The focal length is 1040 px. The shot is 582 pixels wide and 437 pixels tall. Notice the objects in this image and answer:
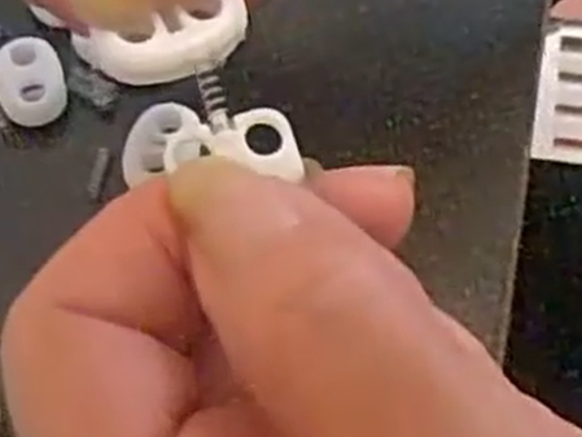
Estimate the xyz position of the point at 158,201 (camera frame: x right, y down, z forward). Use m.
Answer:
(-0.018, -0.002, 0.138)

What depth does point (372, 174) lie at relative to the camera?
6.17 inches

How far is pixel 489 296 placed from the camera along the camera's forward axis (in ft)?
0.671

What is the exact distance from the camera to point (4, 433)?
191 mm

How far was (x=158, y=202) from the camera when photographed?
13.8 cm

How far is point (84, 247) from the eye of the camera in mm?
134

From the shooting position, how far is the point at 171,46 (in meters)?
0.146

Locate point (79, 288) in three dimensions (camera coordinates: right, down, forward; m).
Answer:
(-0.027, 0.009, 0.130)

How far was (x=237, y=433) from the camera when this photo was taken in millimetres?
121

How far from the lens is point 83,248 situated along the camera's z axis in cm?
13.4

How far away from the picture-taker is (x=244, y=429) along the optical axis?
0.121 meters
